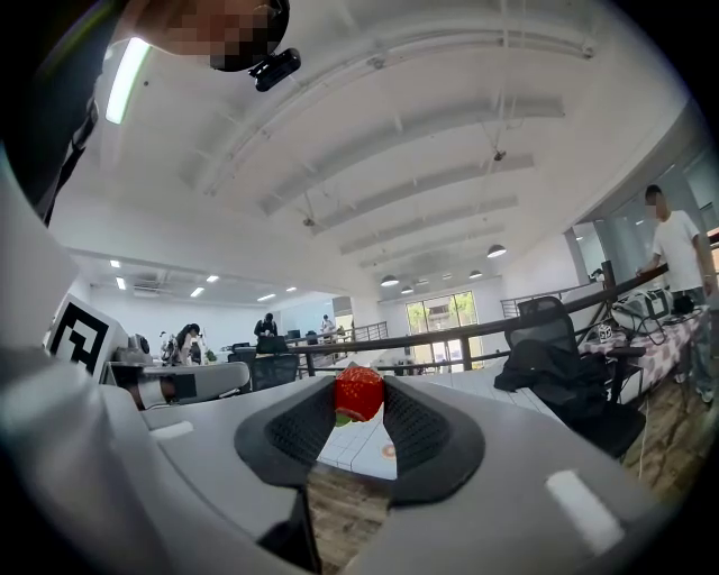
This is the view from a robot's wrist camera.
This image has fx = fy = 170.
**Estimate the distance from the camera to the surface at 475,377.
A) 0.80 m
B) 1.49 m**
A)

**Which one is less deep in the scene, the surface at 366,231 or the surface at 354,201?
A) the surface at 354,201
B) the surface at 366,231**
A)

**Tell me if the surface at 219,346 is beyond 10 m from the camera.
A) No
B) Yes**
A)

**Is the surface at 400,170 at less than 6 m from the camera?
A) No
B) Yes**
B)

